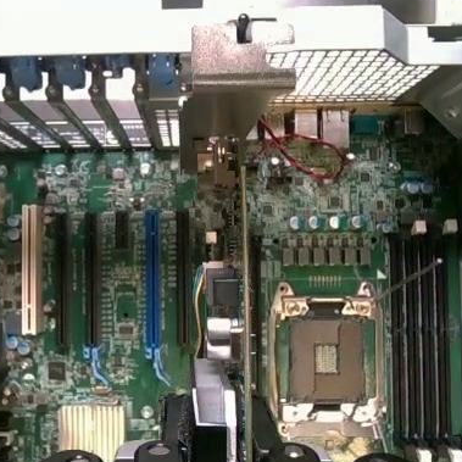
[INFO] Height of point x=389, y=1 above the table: 0.020 metres
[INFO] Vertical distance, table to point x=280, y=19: 0.159 metres
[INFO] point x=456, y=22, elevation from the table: 0.145 metres
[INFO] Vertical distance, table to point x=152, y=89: 0.117 metres
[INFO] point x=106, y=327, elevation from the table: 0.000 metres
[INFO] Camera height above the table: 0.330 metres
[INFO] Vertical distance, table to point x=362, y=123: 0.018 metres
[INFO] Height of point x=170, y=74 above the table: 0.128 metres
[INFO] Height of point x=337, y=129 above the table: 0.038 metres
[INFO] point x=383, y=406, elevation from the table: 0.000 metres
